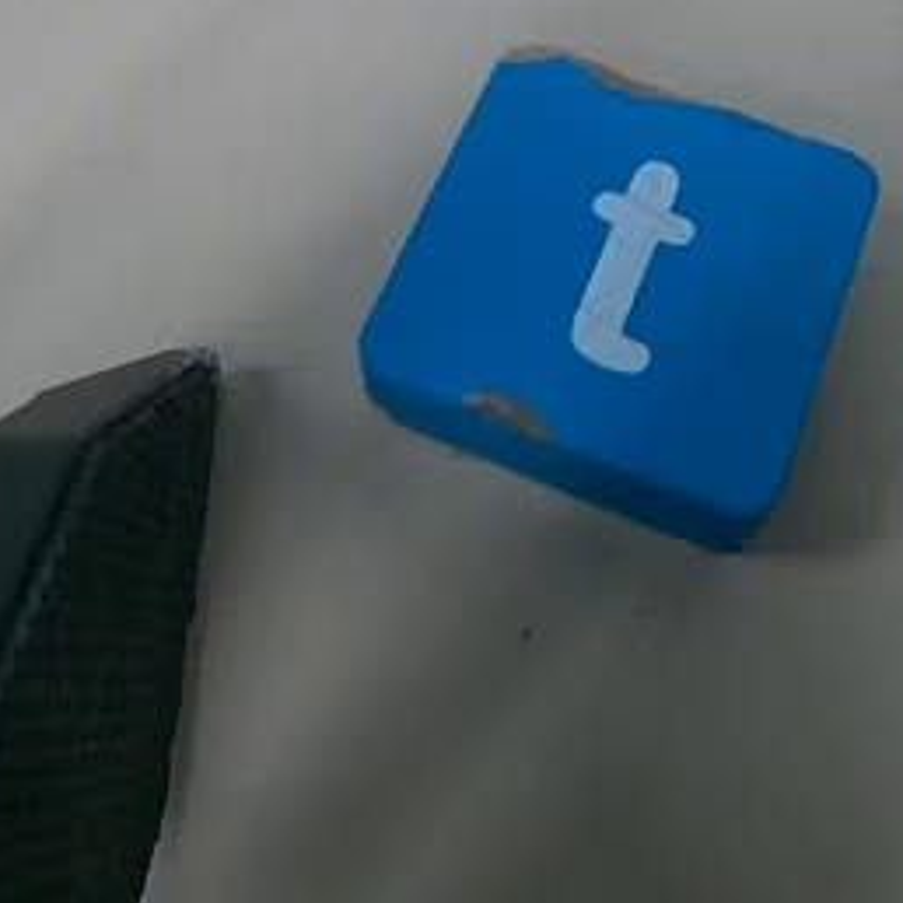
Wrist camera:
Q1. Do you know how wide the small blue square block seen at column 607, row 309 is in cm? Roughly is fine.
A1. 3 cm

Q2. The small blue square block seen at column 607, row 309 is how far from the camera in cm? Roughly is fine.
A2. 10 cm

